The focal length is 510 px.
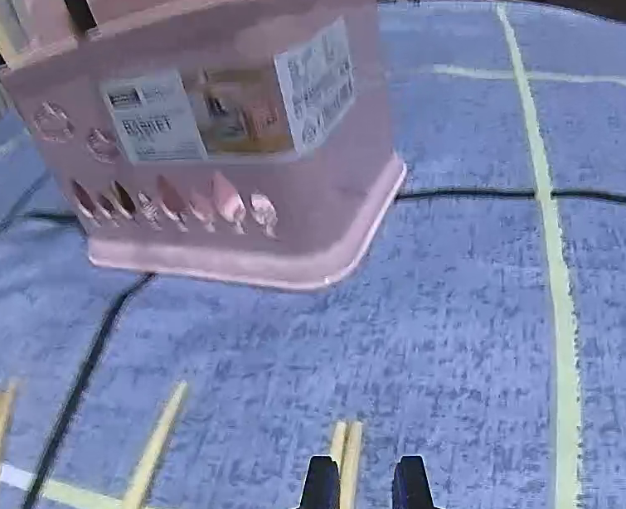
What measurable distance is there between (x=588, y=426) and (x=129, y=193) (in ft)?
0.61

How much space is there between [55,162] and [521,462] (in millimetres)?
217

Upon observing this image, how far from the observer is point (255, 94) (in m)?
0.15

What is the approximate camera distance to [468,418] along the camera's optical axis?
0.434 feet

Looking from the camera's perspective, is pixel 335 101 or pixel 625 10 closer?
pixel 335 101

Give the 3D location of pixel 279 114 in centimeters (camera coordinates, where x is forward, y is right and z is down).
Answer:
(15.1, -1.0, -4.2)

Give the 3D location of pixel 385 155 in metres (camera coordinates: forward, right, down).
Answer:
(0.223, 0.031, -0.045)

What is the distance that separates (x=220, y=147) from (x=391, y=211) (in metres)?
0.08

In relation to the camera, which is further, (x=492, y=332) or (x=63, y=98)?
(x=63, y=98)

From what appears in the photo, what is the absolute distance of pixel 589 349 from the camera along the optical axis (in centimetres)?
13.9

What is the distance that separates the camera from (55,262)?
24.8cm

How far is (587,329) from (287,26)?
12.9 cm

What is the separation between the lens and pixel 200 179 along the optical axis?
0.18 meters

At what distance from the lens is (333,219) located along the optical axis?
0.603 ft

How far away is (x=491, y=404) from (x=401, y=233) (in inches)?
3.31

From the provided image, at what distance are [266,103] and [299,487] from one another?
110 millimetres

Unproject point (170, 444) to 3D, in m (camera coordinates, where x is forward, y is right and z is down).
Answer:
(0.148, -0.046, 0.058)

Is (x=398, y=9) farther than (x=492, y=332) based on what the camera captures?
Yes

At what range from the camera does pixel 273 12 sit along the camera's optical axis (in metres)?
0.13

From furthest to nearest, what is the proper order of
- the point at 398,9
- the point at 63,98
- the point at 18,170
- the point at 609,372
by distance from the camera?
the point at 398,9 → the point at 18,170 → the point at 63,98 → the point at 609,372

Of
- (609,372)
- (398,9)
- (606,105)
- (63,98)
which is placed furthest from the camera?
(398,9)

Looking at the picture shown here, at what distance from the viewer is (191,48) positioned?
141 millimetres

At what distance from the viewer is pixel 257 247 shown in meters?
0.19
